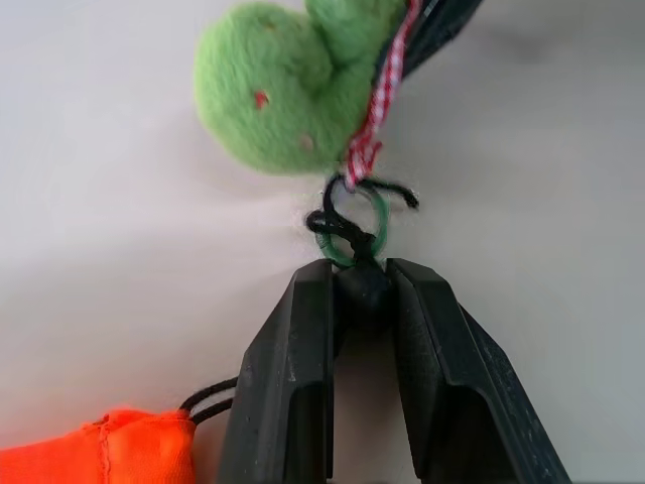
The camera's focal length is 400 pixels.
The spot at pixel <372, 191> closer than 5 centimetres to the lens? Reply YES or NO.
NO
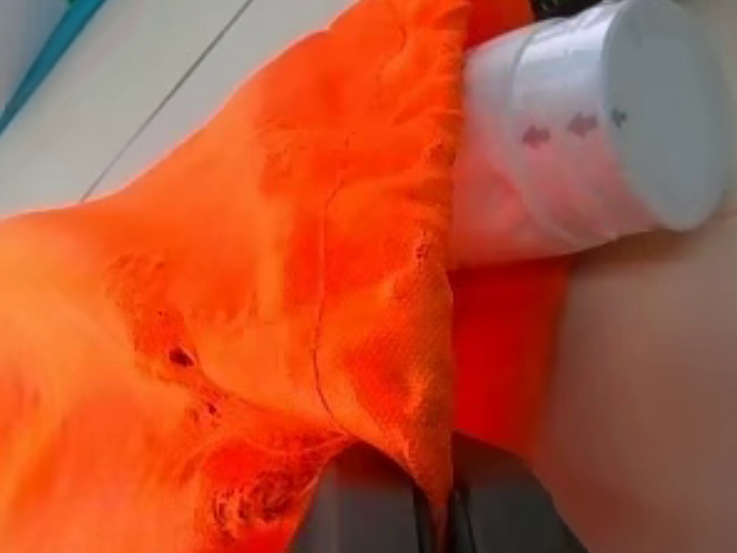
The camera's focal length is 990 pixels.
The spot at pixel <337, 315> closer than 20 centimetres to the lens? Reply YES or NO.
YES
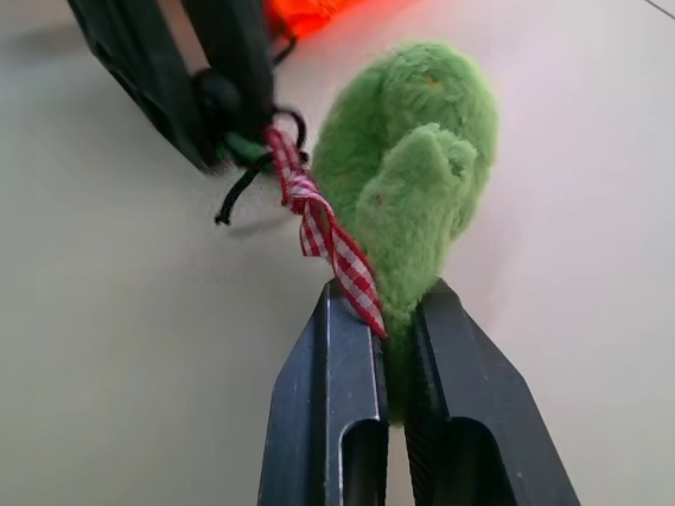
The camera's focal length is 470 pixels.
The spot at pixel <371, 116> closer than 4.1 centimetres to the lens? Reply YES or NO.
NO
